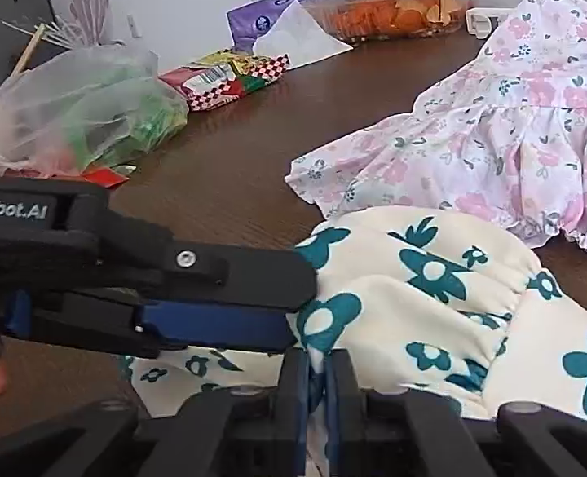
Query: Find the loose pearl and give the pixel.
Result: not in frame
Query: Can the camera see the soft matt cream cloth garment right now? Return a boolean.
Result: true
